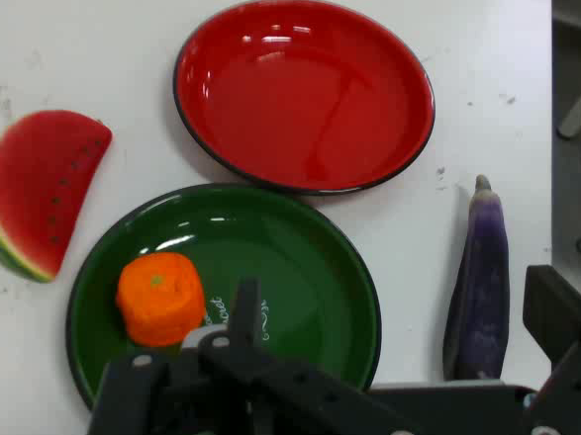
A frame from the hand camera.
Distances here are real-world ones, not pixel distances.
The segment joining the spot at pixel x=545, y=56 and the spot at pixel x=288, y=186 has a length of 36.6 cm.
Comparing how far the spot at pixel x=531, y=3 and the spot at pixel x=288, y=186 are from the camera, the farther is the spot at pixel x=531, y=3.
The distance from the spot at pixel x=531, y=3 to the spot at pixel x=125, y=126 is 49.8 cm.
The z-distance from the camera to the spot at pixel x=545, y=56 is 66.8 cm.
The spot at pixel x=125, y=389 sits 11.7 cm from the camera.
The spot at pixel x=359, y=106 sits 58.4 cm from the camera.
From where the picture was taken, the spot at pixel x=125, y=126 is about 53.7 cm away.
